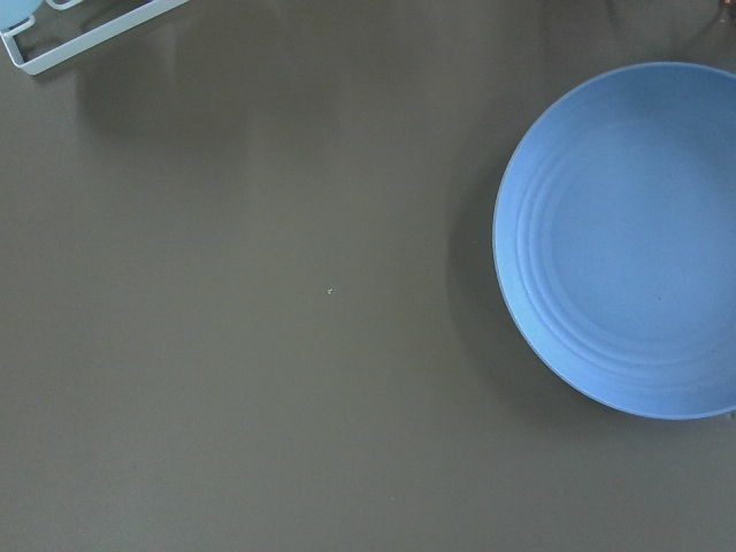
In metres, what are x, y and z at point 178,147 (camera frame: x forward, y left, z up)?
(0.369, 0.131, 0.091)

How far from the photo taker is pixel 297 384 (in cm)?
36.4

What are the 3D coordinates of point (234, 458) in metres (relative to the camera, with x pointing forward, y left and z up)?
(0.364, 0.091, -0.122)

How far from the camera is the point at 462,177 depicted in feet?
1.200

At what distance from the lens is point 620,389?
34.3 cm

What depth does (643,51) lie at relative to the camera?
1.197 feet

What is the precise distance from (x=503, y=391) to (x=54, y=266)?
1.048 feet

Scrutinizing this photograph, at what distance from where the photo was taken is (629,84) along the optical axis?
0.360 meters

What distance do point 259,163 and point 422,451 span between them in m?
0.225

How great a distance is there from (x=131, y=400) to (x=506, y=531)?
0.269 m

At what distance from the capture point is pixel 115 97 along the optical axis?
37.1cm

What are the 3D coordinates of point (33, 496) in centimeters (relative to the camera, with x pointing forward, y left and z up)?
(36.5, 23.0, -14.9)

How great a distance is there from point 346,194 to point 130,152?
0.153m

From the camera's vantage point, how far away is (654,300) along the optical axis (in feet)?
1.186

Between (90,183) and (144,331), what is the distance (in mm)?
110

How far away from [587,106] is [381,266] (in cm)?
17.7

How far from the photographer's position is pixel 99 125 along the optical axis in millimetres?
371

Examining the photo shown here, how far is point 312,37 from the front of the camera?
0.369 m
